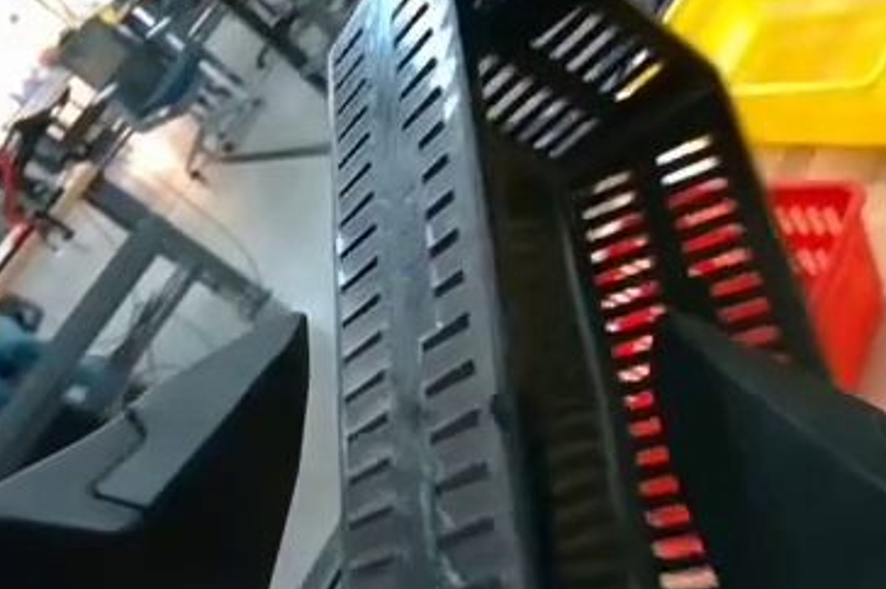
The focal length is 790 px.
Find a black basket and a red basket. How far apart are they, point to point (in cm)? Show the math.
Black basket: at (553, 217), depth ≈ 19.5 cm
Red basket: at (819, 208), depth ≈ 32.0 cm
Offset across the image ≈ 12.9 cm
Depth offset = 32.0 − 19.5 = 12.5 cm
Distance = √(offset across the image² + depth offset²) = √(12.9² + 12.5²) = 18.0 cm
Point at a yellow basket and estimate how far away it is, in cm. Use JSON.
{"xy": [831, 13], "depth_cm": 43.9}
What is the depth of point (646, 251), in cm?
18.3
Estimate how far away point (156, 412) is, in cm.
7.4
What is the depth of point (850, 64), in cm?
42.5
